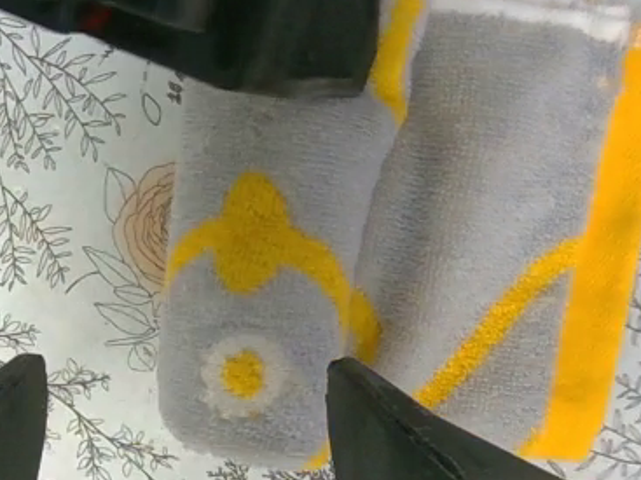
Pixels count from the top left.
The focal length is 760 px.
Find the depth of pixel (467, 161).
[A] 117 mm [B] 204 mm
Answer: [B] 204 mm
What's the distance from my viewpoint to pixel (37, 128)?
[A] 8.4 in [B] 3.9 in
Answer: [A] 8.4 in
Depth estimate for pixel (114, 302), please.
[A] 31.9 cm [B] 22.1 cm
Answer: [B] 22.1 cm
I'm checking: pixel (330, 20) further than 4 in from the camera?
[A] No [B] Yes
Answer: [B] Yes
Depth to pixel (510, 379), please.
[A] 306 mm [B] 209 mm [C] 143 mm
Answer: [B] 209 mm
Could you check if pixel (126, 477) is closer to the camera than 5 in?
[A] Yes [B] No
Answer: [B] No
